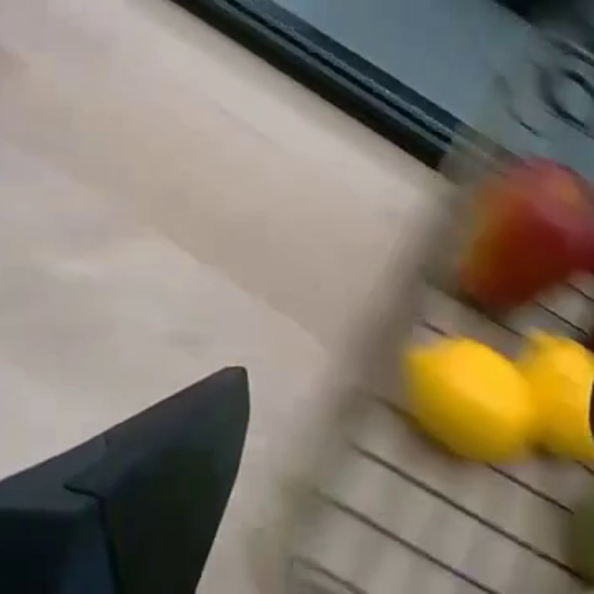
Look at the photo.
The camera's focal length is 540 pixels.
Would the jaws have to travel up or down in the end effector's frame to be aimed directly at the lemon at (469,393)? Move down.
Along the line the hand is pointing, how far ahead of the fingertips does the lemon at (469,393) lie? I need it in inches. Around 5 inches forward.
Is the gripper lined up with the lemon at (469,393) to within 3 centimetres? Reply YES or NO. NO
